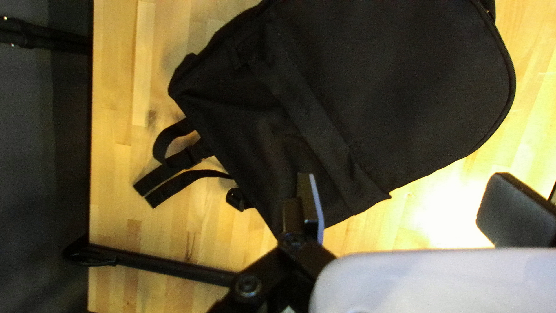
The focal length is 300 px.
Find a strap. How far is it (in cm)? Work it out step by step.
Location: (182, 180)
Edges: (145, 198), (218, 171)
Apparent span = √((218 − 145)² + (198 − 171)²) = 78 px
Actual span ≈ 13.8 cm
Distance from the camera = focal length × actual span ÷ apparent span = 300 × 13.8 ÷ 78 = 53.1 cm
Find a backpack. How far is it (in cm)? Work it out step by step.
Location: (352, 91)
Edges: (186, 117), (504, 117)
Apparent span = 504 − 186 = 318 px
Actual span ≈ 40.7 cm
Distance from the camera = focal length × actual span ÷ apparent span = 300 × 40.7 ÷ 318 = 38.4 cm
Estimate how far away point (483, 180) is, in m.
0.484
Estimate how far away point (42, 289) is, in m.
0.674
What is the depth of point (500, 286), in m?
0.070
